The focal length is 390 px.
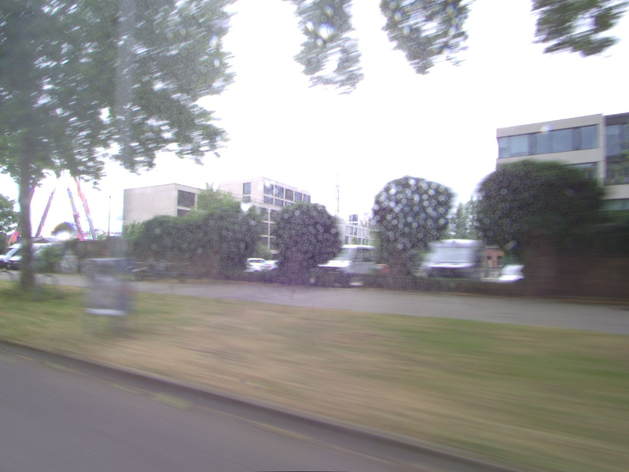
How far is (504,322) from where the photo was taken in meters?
8.13

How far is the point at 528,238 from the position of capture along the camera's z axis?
512 inches

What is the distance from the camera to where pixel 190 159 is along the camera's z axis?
1567cm

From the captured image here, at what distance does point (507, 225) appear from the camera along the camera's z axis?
43.6 ft

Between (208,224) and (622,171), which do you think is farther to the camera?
(622,171)

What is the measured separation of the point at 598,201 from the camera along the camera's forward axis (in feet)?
40.7

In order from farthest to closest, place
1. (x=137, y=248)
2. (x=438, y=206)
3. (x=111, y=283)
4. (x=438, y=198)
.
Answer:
1. (x=137, y=248)
2. (x=438, y=206)
3. (x=438, y=198)
4. (x=111, y=283)

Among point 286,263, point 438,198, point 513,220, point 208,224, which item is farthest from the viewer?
point 208,224

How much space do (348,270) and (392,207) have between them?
5.81 metres

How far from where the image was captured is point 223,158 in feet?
50.8

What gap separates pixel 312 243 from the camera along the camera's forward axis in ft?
57.9

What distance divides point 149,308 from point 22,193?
6084mm

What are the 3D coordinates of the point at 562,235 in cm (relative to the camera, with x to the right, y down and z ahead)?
(785, -3, 1255)

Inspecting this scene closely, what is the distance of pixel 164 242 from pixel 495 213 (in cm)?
1679

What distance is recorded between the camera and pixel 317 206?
1772cm

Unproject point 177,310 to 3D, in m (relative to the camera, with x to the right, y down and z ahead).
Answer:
(-3.29, 1.70, 9.06)

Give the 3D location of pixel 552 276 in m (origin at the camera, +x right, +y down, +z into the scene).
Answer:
(7.59, 1.26, 12.62)

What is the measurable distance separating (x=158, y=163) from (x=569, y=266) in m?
15.1

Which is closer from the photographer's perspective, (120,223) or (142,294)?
(120,223)

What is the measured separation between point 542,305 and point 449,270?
4.94 meters

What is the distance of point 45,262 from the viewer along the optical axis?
26.7 meters

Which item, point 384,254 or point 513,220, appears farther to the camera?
point 384,254

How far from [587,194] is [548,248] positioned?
6.27 feet
